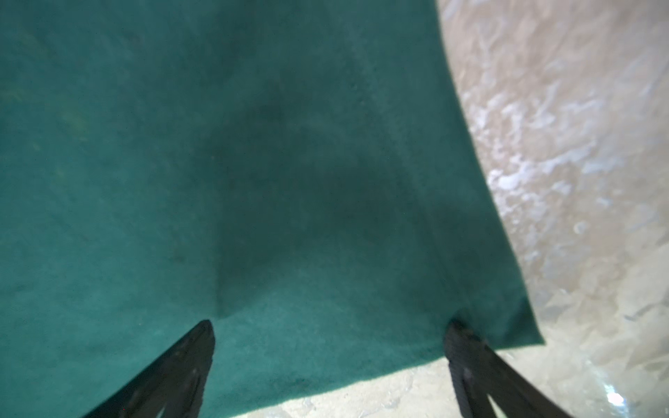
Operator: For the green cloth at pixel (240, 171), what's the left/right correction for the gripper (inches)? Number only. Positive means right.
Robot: -1.2
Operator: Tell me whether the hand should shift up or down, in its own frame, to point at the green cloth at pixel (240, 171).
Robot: up
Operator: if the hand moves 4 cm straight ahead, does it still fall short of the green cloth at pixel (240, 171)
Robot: No.
